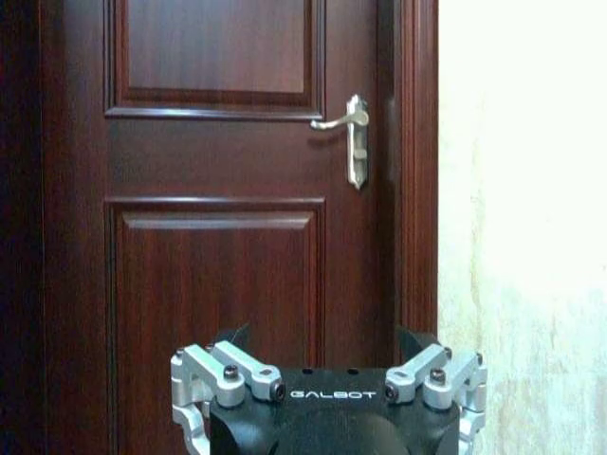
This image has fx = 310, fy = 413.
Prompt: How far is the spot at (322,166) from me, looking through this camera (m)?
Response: 0.683 m.

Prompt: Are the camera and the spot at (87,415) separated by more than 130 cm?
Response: Nope.

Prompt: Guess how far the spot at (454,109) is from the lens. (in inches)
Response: 23.8 in.

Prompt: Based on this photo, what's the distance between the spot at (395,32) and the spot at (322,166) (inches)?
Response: 9.6 in.

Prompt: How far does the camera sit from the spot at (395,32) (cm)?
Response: 59.3 cm.

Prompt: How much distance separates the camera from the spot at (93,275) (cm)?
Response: 64.9 cm.

